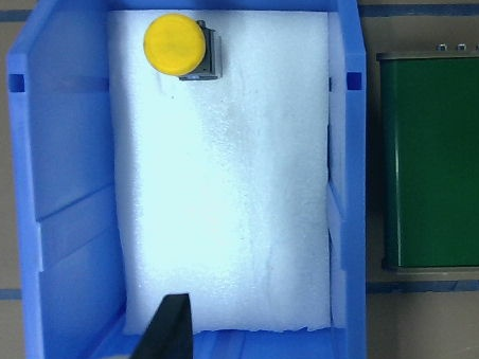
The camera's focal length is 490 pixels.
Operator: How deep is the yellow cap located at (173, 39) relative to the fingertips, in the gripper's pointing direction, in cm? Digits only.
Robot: 15.0
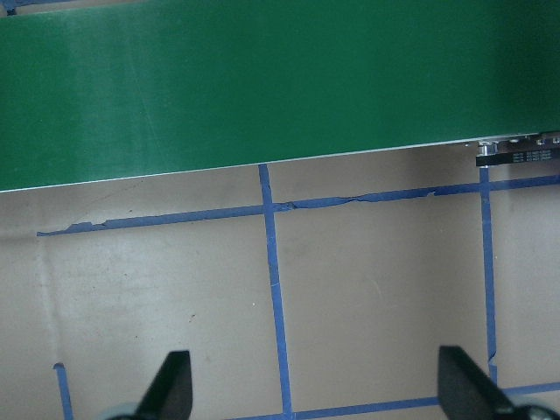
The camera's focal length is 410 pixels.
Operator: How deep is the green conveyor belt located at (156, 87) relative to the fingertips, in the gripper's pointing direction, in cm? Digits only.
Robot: 21.3
